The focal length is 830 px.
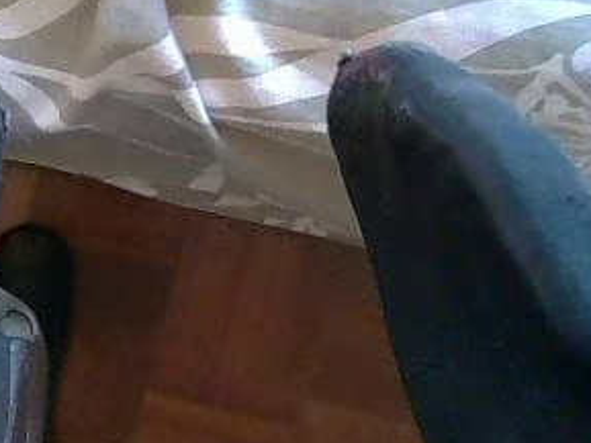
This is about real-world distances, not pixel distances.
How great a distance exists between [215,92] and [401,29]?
2.62 inches

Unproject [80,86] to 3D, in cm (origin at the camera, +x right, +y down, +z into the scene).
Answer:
(-7.7, -4.8, 27.9)

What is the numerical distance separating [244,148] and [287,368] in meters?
0.432

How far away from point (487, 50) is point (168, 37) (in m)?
0.106

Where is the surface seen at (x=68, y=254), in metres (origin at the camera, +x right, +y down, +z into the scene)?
(-0.189, 0.028, 0.658)

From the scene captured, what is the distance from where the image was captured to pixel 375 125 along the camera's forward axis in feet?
0.294

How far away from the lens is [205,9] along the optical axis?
10.26 inches

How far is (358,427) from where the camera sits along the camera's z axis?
0.732m

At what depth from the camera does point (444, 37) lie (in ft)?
0.901

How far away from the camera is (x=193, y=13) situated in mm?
260

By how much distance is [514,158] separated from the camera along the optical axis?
0.071 metres

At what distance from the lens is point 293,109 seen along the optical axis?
0.289 meters

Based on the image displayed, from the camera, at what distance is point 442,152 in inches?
2.96

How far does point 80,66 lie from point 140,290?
42.7 cm

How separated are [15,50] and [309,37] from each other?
101 millimetres

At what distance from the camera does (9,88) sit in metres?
0.277

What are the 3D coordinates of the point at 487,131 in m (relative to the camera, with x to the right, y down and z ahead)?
(0.016, -0.008, 0.074)
